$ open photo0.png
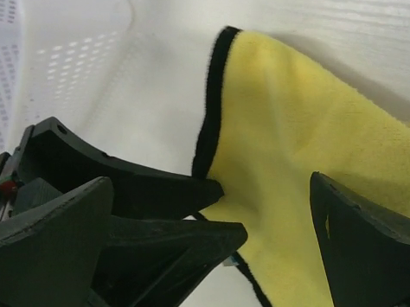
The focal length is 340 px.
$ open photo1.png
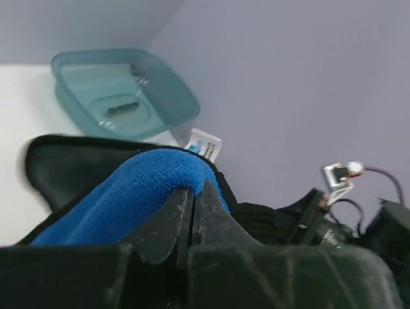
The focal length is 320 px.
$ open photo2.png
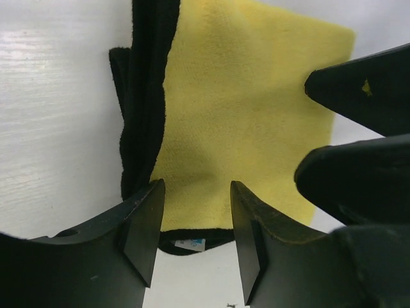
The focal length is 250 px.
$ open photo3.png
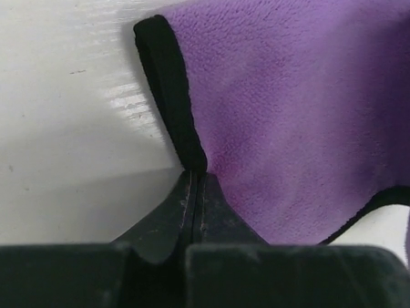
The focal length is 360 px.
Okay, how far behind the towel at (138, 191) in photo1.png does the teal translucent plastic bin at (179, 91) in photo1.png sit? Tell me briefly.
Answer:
The gap is 752 mm.
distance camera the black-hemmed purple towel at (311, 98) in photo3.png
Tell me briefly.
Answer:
It's roughly 151 mm from the lens.
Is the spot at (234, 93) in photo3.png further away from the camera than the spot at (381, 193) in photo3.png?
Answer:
no
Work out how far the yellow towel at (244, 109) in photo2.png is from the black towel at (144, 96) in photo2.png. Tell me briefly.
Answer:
It's about 65 mm.
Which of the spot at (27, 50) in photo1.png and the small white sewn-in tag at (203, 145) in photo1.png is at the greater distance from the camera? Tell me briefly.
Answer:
the small white sewn-in tag at (203, 145) in photo1.png
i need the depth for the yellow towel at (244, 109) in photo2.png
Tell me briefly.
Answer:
The yellow towel at (244, 109) in photo2.png sits about 158 mm away.
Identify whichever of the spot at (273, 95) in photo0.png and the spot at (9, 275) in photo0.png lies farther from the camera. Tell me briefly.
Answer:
The spot at (273, 95) in photo0.png is more distant.
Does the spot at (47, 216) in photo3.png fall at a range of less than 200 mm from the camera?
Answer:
yes
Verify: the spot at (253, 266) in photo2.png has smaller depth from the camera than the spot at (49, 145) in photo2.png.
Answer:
yes
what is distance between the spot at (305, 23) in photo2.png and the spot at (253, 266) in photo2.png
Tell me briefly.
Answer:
Approximately 143 mm.
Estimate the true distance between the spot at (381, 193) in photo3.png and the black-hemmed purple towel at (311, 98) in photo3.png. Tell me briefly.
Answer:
Best guess: 81 mm.
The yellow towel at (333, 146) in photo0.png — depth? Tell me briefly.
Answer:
The yellow towel at (333, 146) in photo0.png sits about 157 mm away.
